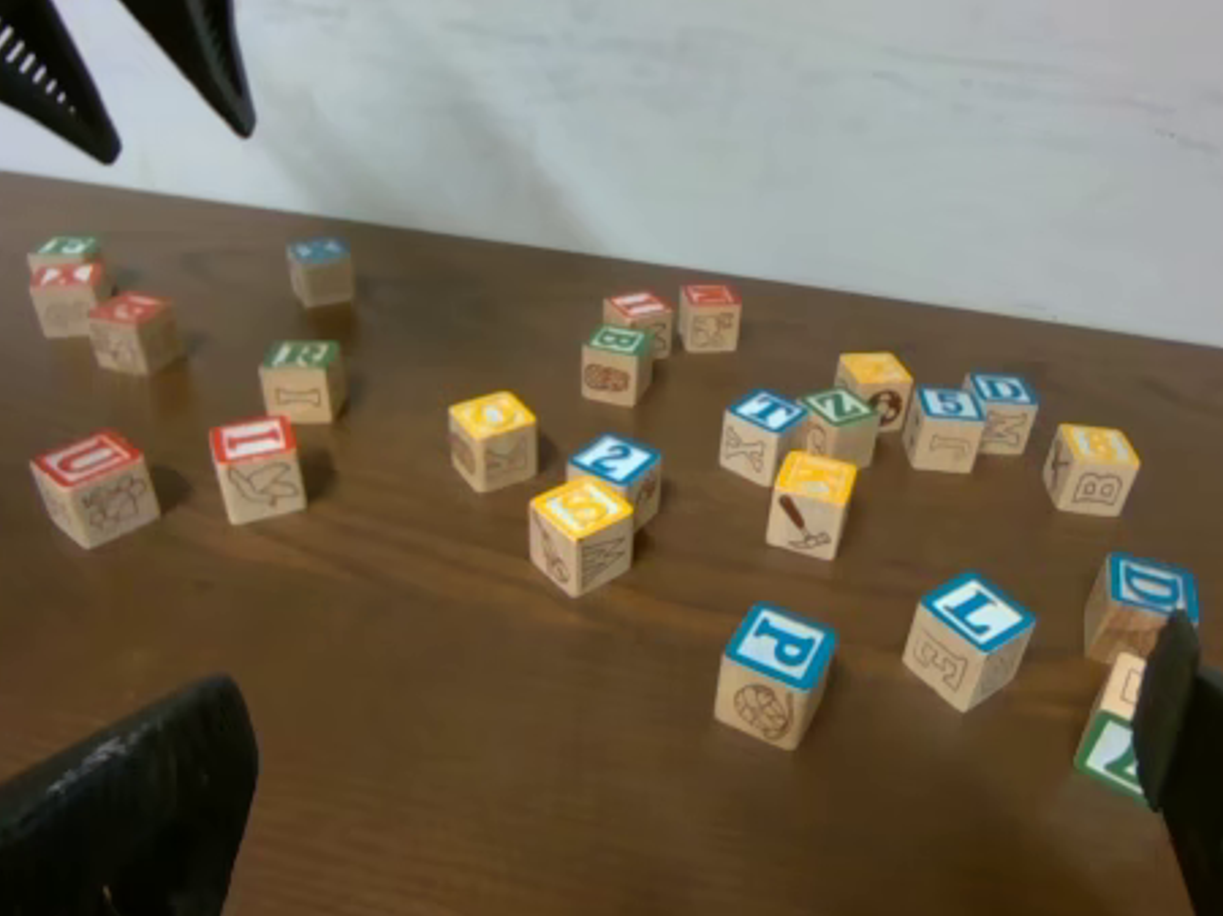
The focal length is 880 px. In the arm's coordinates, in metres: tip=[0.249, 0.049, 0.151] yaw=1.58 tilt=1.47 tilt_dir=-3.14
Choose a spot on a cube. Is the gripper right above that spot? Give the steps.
Cube: at (773, 678)
Where the gripper would land: below the picture
Offset right in the picture ~ 0.033 m
Offset up in the picture ~ 0.137 m
Picture right, in the arm's axes = (cos(yaw), sin(yaw)) = (cos(1.58), sin(1.58)) = (-0.009, 1.000)
Picture up, in the arm's axes = (-sin(yaw), cos(yaw)) = (-1.000, -0.009)
Move = offset right * picture right + offset up * picture up = 0.033 * (-0.009, 1.000) + 0.137 * (-1.000, -0.009) = (-0.137, 0.032) m
Target = tip + move = (0.249, 0.049) + (-0.137, 0.032) = (0.112, 0.081) m
Length of the move = sqrt((-0.137)**2 + 0.032**2) = 0.141 m
Lined up (within 0.02 m)? 0.141 >= 0.02, so no
